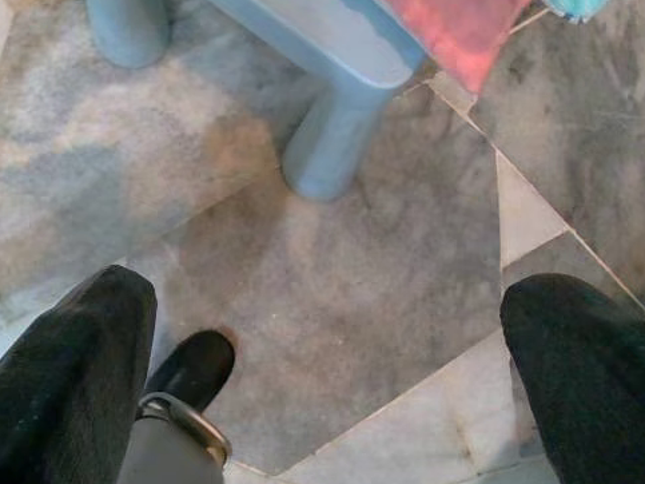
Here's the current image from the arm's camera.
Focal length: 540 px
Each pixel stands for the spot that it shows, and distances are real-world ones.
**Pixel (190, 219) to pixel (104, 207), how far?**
98 mm

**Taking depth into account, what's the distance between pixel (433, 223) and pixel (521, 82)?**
228 mm

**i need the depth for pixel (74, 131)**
611 mm

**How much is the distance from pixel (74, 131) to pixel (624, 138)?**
707 mm

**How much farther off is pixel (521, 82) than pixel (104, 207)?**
125 mm

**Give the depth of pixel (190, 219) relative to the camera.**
630 mm

